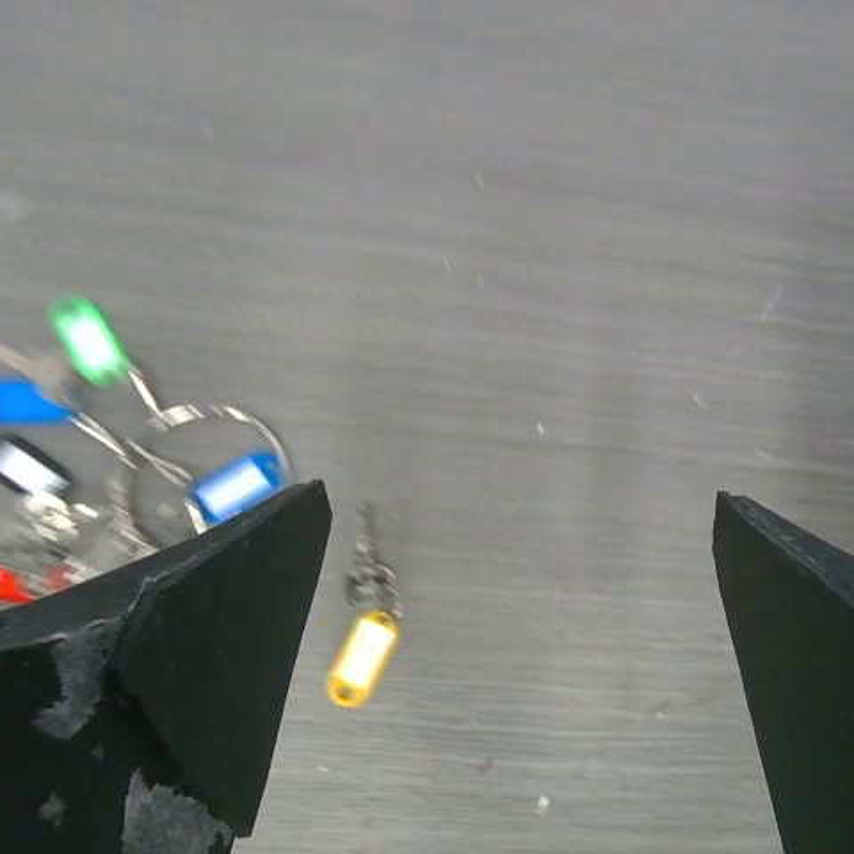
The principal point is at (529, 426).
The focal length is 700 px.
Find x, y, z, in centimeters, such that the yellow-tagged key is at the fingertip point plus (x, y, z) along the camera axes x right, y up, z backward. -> (-7.8, -9.3, -19.6)
